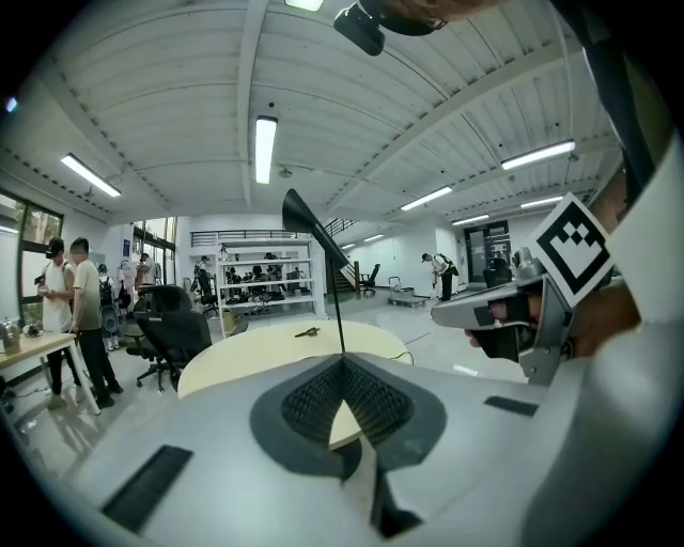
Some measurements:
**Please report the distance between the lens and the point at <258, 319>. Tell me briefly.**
Roughly 10.6 feet.

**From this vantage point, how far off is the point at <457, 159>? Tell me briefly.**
Roughly 6.9 feet from the viewpoint.

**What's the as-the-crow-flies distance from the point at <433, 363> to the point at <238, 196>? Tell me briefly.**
Roughly 14.8 feet in a straight line.

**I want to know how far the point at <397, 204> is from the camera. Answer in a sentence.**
The point at <397, 204> sits about 14.0 feet away.

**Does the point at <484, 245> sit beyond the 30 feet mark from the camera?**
no

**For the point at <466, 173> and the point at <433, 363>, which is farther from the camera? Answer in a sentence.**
The point at <466, 173> is the more distant one.

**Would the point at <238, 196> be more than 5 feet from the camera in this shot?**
yes

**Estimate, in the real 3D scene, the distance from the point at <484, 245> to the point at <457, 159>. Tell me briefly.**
Around 13.7 feet, point to point.

